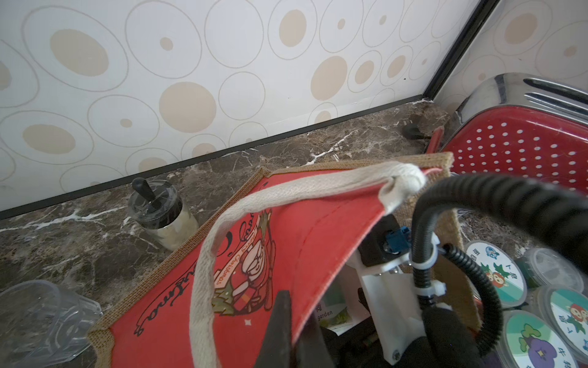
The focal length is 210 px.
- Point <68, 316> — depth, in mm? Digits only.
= 244
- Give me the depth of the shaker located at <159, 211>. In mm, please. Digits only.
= 277
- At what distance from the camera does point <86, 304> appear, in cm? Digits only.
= 27.4
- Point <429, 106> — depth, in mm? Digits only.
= 656
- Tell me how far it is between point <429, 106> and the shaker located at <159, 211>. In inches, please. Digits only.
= 30.4
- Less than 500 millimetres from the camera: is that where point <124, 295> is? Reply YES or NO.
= YES
